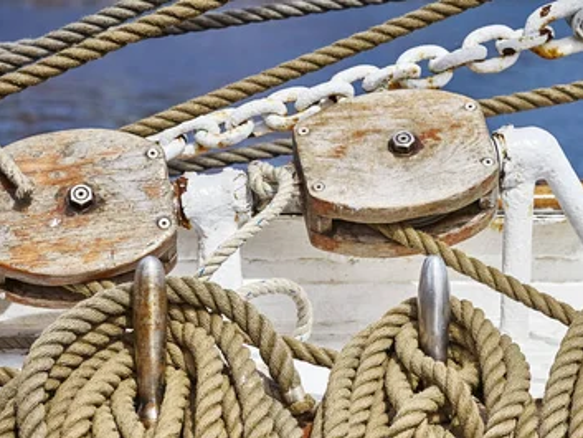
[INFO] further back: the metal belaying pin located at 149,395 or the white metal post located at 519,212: The white metal post
